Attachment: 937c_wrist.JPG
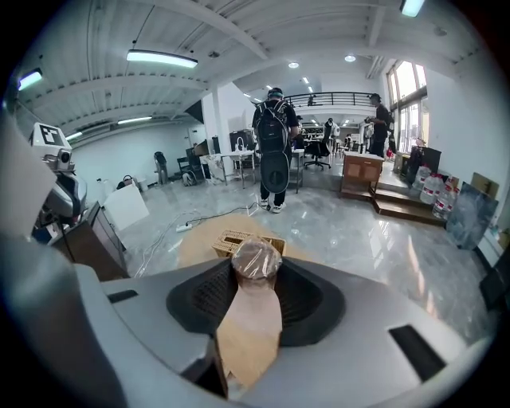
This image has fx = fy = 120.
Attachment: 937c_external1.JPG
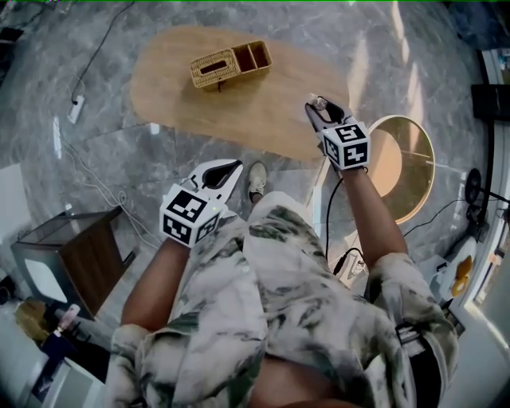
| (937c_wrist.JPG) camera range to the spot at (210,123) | 3.5 meters |
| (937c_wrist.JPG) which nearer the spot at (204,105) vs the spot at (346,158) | the spot at (346,158) |
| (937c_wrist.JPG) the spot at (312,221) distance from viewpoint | 1.5 meters |
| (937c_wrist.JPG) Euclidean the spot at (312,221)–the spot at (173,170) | 6.3 meters |
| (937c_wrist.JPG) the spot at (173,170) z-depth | 5.2 meters |
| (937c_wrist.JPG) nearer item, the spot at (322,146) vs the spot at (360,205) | the spot at (360,205) |
